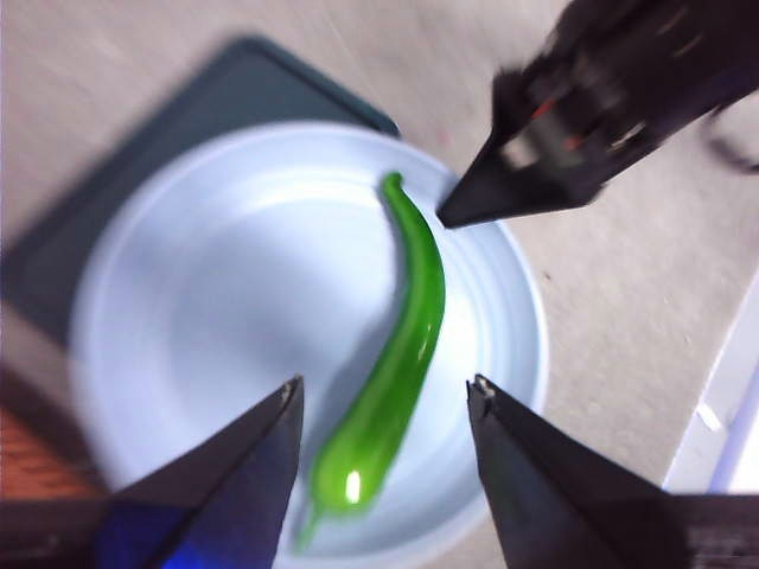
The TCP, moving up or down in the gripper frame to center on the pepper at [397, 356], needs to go 5 centimeters down.
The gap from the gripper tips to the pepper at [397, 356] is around 13 centimeters.
